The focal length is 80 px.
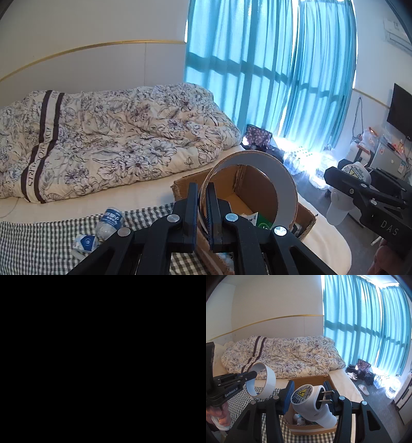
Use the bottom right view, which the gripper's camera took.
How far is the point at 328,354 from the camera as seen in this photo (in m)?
0.723

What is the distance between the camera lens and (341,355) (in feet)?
5.000

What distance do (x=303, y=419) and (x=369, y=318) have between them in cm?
198.6

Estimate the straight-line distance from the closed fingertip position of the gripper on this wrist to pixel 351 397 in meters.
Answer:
0.439

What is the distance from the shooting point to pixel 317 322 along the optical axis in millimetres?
1174

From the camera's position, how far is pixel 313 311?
1097 millimetres

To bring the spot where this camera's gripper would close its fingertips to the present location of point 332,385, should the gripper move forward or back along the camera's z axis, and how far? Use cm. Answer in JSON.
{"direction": "forward", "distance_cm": 23.0}

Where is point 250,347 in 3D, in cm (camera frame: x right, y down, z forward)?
(-75.6, -18.8, 81.7)

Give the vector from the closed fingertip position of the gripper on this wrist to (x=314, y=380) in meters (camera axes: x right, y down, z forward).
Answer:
(0.032, 0.067, 0.300)

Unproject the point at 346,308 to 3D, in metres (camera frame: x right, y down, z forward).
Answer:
(0.681, -0.961, 1.096)

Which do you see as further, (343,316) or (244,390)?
(343,316)

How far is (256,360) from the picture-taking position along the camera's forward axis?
2.574 ft

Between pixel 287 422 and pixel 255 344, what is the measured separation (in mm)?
993

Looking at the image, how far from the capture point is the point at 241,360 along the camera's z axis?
0.757 metres

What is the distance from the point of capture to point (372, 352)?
4.899 ft

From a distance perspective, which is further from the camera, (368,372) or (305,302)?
(368,372)

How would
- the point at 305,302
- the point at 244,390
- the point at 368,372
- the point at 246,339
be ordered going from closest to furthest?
the point at 244,390 < the point at 246,339 < the point at 305,302 < the point at 368,372

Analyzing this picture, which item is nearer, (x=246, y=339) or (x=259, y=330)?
(x=246, y=339)

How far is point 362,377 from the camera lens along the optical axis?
1.355 meters

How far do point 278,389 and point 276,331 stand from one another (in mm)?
1033

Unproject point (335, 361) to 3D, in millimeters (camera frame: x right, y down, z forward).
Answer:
(231, -5, 652)

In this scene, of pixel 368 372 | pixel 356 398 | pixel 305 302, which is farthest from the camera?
pixel 368 372

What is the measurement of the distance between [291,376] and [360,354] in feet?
5.535

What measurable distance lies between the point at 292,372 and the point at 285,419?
0.431 meters

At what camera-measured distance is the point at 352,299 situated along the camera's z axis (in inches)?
39.19

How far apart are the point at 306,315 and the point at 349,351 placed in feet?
3.552

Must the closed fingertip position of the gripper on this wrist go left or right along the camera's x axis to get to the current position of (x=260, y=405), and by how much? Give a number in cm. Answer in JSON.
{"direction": "left", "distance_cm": 5.3}
